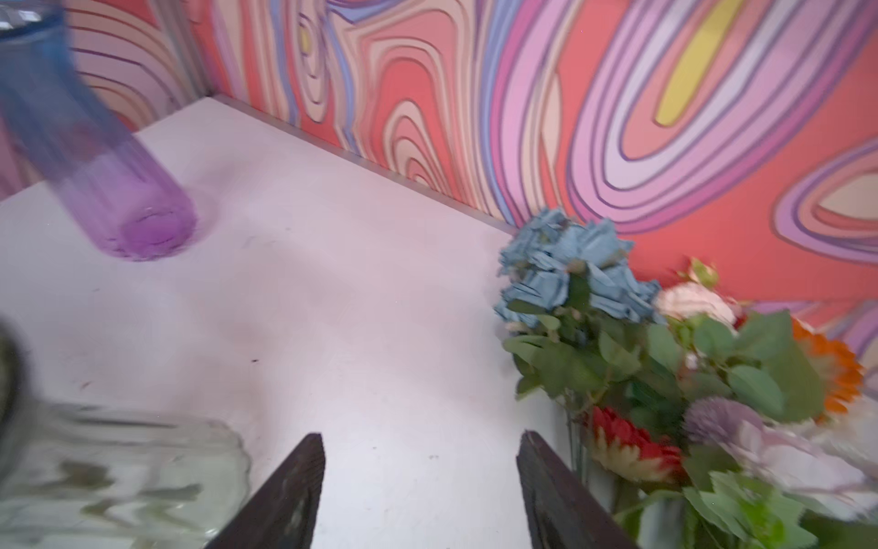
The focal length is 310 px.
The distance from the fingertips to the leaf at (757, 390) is 34.3 cm.
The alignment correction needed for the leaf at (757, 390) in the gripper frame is 29.1 cm to the right and 11.7 cm down.
